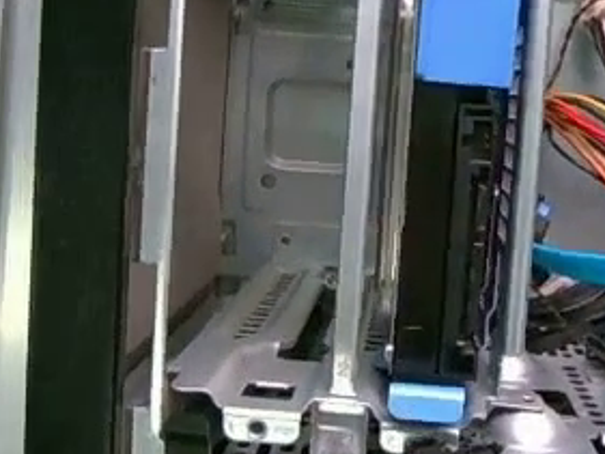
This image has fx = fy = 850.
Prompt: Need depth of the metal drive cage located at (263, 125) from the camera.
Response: 13.5 inches.

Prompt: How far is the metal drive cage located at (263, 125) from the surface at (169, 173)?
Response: 6.5 inches.

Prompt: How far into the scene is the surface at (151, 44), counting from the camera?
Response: 6.9 inches.

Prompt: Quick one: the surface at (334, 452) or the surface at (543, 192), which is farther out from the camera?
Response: The surface at (543, 192).

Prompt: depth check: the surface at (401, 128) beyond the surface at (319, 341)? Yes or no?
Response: No.

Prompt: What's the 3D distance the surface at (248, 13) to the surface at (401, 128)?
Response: 6.5 inches.

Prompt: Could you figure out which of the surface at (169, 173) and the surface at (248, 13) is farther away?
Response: The surface at (248, 13).

